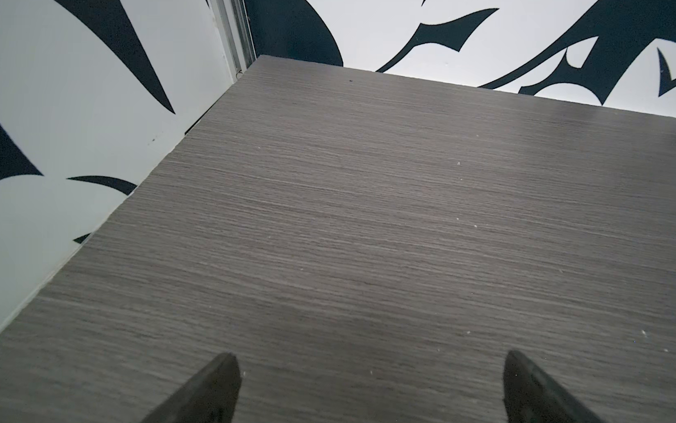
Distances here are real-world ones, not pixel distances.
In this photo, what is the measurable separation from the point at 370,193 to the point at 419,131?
0.371ft

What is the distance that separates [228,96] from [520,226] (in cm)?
34.9

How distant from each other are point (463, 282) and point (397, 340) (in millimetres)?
64

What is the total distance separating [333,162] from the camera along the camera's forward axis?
0.899 feet

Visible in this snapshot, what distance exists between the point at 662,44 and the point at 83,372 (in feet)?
2.019

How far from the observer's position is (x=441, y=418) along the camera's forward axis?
0.463 feet

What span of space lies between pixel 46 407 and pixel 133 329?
44 millimetres

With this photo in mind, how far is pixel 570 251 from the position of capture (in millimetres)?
202

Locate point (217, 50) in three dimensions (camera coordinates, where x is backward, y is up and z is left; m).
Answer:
(-0.413, 0.217, 0.170)

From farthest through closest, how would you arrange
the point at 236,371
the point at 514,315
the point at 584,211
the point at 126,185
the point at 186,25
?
the point at 186,25 → the point at 126,185 → the point at 584,211 → the point at 514,315 → the point at 236,371

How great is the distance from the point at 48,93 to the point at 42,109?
13 millimetres

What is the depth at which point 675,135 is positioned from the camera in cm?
30.5

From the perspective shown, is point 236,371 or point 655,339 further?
point 655,339

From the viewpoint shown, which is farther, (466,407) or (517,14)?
(517,14)

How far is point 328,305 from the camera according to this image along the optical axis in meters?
0.182

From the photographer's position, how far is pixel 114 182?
1.016 feet

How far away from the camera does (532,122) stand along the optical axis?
1.045 ft

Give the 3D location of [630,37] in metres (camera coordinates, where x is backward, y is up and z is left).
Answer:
(-0.302, 0.200, -0.359)

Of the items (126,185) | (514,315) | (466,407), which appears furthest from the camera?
(126,185)

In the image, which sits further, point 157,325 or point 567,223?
point 567,223

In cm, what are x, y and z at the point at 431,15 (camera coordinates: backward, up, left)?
(-34.9, 24.0, -12.3)

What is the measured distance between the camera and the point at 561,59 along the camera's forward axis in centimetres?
33.7

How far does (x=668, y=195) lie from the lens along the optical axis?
241mm
